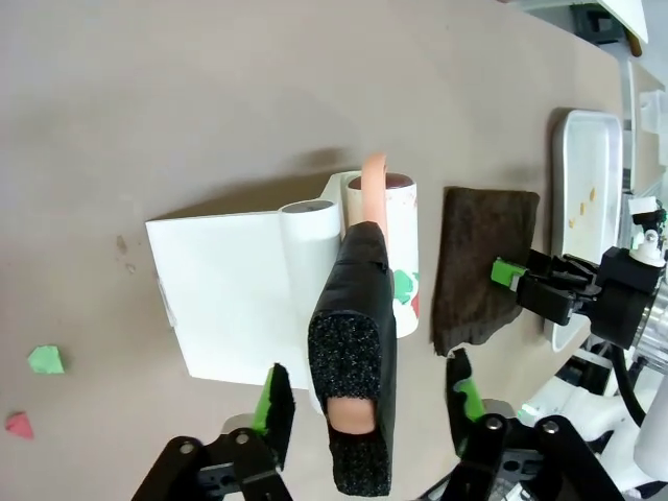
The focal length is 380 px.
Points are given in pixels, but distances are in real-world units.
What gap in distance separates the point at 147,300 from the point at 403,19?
27.6 centimetres

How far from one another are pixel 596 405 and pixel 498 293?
576mm

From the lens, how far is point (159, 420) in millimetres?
223

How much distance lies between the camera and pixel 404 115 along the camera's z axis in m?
0.279

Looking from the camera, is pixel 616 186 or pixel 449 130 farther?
pixel 616 186

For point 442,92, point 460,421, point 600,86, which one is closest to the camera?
point 460,421

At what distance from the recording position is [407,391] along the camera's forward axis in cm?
35.8

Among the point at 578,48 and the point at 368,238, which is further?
the point at 578,48

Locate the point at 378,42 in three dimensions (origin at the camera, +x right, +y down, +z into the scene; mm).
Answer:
(33, -159, 250)

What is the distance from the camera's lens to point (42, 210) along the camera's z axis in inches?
6.30

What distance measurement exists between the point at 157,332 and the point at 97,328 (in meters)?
0.038

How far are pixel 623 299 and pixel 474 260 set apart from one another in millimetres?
156

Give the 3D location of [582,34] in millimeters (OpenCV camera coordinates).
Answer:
(2110, -1879, 2312)

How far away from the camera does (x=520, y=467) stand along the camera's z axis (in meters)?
0.083

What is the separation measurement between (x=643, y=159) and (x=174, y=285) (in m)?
2.032

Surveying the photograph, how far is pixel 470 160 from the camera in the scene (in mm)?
333

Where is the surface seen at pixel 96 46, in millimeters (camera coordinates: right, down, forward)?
(-129, -114, 154)

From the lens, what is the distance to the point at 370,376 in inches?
4.08

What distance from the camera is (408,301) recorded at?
0.241m

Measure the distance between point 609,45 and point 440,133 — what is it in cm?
345.8

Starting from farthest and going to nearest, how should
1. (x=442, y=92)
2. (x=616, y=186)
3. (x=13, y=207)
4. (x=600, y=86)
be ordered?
1. (x=616, y=186)
2. (x=600, y=86)
3. (x=442, y=92)
4. (x=13, y=207)

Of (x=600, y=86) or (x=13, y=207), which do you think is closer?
(x=13, y=207)

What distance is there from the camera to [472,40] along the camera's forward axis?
0.994 ft
